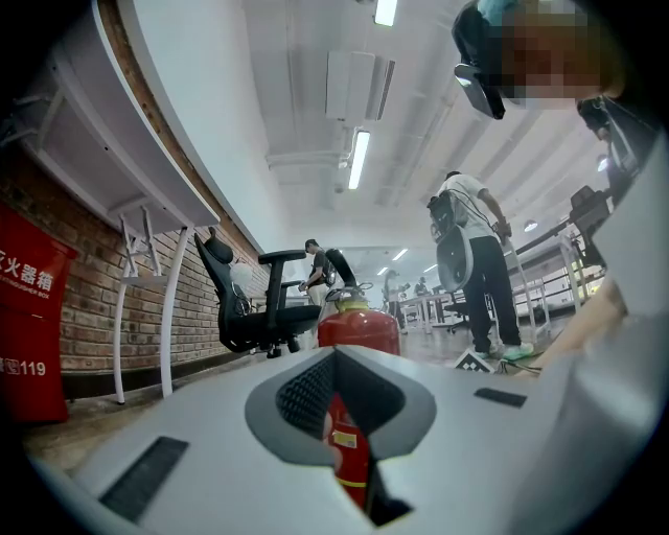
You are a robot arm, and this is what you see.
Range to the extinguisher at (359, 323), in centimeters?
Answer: 19.7 centimeters
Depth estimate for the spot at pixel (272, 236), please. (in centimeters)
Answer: 242.2 centimeters
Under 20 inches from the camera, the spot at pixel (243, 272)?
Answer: No
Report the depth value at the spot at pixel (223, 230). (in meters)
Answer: 1.297 meters
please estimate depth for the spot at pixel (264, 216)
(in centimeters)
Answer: 208.2 centimeters
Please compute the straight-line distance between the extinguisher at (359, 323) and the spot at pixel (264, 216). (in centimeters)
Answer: 227.9 centimeters
